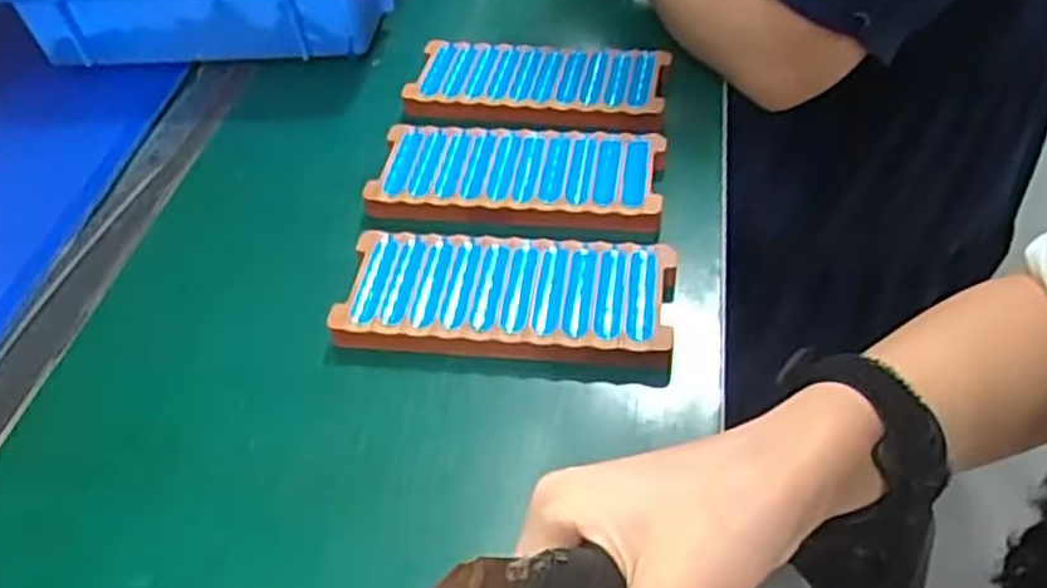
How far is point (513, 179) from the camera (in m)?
0.51
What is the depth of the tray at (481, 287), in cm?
45.5
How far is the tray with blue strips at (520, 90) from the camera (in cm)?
58.8
